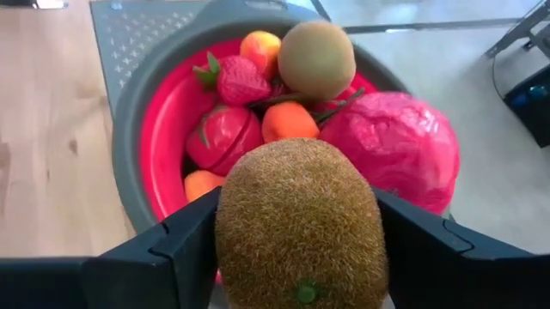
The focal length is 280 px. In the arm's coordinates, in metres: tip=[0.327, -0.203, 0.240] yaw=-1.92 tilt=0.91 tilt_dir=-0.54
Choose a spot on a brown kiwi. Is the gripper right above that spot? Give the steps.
Brown kiwi: pixel (299, 227)
Going straight down, the gripper lands at: (300, 200)
Offset right in the picture ~ -0.011 m
Offset up in the picture ~ -0.020 m
Picture right, in the arm's axes = (cos(yaw), sin(yaw)) = (cos(-1.92), sin(-1.92)) = (-0.342, -0.940)
Picture up, in the arm's axes = (-sin(yaw), cos(yaw)) = (0.940, -0.342)
Move = offset right * picture right + offset up * picture up = -0.011 * (-0.342, -0.940) + (-0.020) * (0.940, -0.342) = (-0.015, 0.017) m
Goal = tip + move = (0.327, -0.203) + (-0.015, 0.017) = (0.312, -0.186) m
Distance to move = sqrt((-0.015)**2 + 0.017**2) = 0.023 m
Lined up (within 0.02 m)? 0.023 >= 0.02, so no
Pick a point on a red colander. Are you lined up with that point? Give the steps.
Red colander: pixel (168, 120)
Going straight down, the gripper lands at: (300, 200)
Offset right in the picture ~ -0.067 m
Offset up in the picture ~ 0.066 m
Picture right, in the arm's axes = (cos(yaw), sin(yaw)) = (cos(-1.92), sin(-1.92)) = (-0.342, -0.940)
Picture up, in the arm's axes = (-sin(yaw), cos(yaw)) = (0.940, -0.342)
Move = offset right * picture right + offset up * picture up = -0.067 * (-0.342, -0.940) + 0.066 * (0.940, -0.342) = (0.085, 0.040) m
Goal = tip + move = (0.327, -0.203) + (0.085, 0.040) = (0.412, -0.163) m
Distance to move = sqrt(0.085**2 + 0.040**2) = 0.094 m
Lined up (within 0.02 m)? 0.094 >= 0.02, so no
